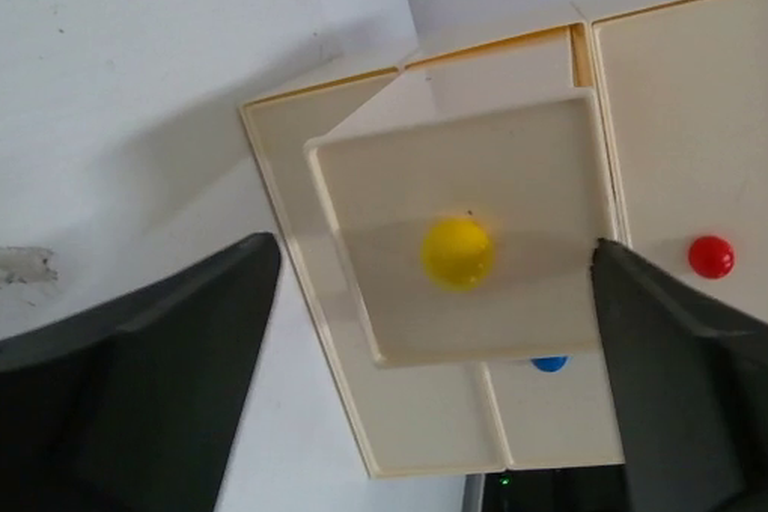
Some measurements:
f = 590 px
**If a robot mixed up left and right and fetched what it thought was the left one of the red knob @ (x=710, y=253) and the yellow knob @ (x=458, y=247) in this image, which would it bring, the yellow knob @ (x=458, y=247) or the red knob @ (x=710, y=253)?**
The red knob.

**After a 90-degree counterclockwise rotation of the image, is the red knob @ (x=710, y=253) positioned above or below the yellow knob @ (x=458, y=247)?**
Above.

